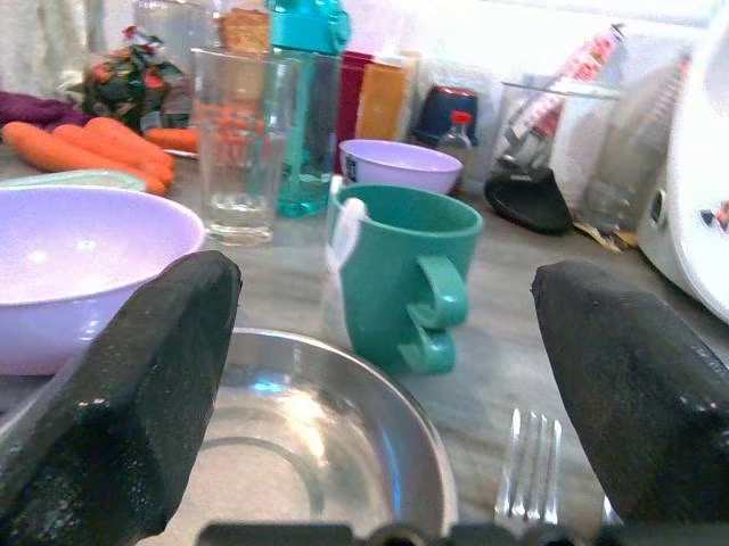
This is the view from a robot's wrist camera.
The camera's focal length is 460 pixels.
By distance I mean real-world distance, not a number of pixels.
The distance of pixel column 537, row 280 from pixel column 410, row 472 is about 11 cm.
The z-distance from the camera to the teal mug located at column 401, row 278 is 22 cm.
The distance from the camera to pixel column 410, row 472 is 18 cm.
